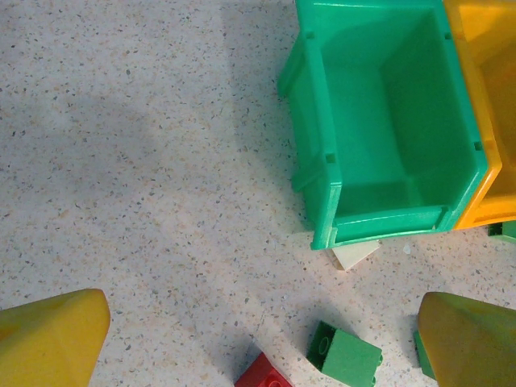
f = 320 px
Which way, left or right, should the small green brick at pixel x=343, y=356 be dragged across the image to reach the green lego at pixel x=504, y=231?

Right

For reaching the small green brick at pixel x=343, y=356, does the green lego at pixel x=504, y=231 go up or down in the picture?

Down

